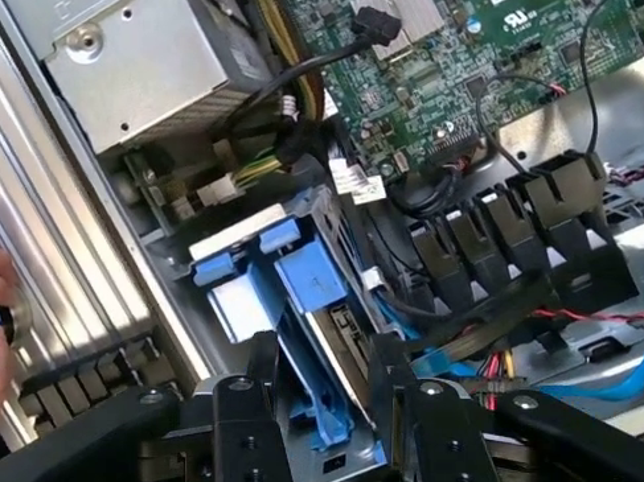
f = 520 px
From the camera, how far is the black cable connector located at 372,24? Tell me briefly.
Somewhere near 27.3 centimetres.
